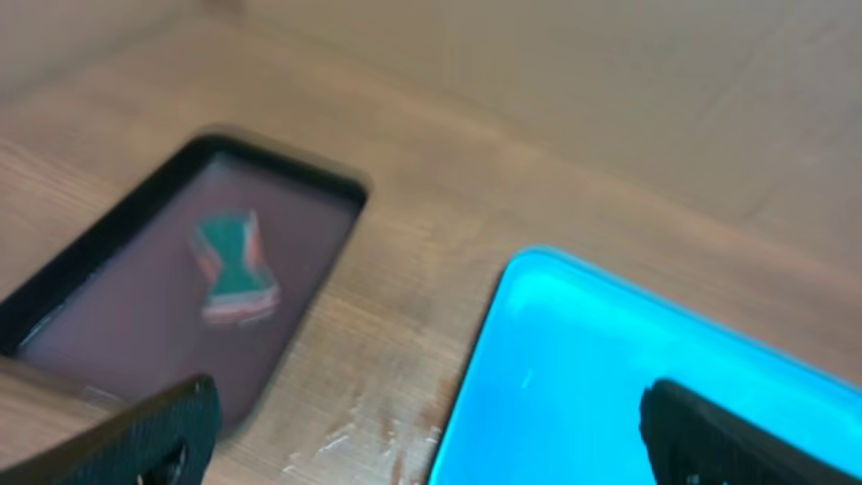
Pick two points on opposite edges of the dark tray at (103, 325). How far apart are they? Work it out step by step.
Physical span ≈ 25.6 cm
Edge pixels: (106, 391), (249, 137)
Span in pixels = sqrt((249 - 106)^2 + (391 - 137)^2) = 291 px
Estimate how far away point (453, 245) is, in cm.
47.1
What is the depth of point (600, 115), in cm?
60.0
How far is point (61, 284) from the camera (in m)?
0.328
